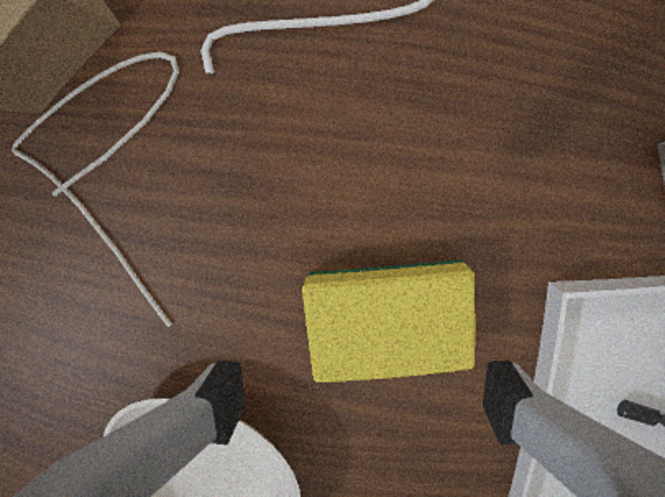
[request] Is the TCP nearer the sponge at (389, 320) or the bowl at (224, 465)?
[reply] sponge
[request] Is the TCP nearer the box at (17, 23) or the drill bit?
[reply] box
[request] Is the TCP nearer the spot at pixel (450, 159) or the tray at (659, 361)?
[reply] spot at pixel (450, 159)
[request] Is the target, the spot at pixel (114, 355), left or right of where the fingers are?
[reply] left
